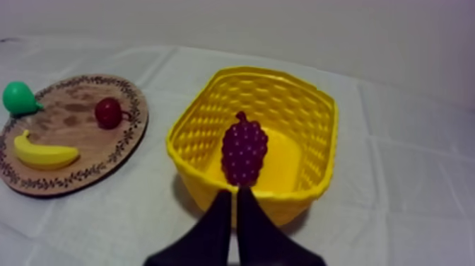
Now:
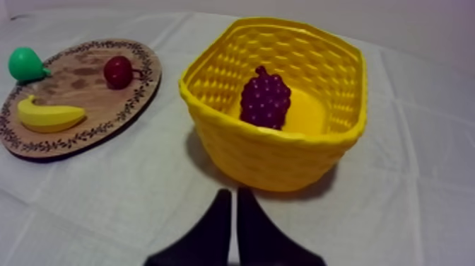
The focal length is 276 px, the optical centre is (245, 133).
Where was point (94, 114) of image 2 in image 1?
[87, 153]
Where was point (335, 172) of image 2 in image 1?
[308, 211]
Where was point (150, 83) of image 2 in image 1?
[138, 125]
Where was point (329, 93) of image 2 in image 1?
[305, 136]
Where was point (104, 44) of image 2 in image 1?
[93, 80]
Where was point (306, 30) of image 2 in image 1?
[284, 78]
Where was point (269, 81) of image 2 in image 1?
[248, 129]
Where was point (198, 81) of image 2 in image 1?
[183, 134]
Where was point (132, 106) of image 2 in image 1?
[122, 148]
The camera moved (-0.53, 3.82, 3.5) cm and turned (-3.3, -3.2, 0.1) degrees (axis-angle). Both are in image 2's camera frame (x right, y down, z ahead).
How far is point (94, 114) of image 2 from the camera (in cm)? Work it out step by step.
Same point in image 1: (87, 153)
Lens distortion: too large to triangulate
Depth by eye ≈ 35.7 cm
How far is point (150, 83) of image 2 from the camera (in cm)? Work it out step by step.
Same point in image 1: (138, 125)
Lens distortion: too large to triangulate
Depth by eye ≈ 39.6 cm
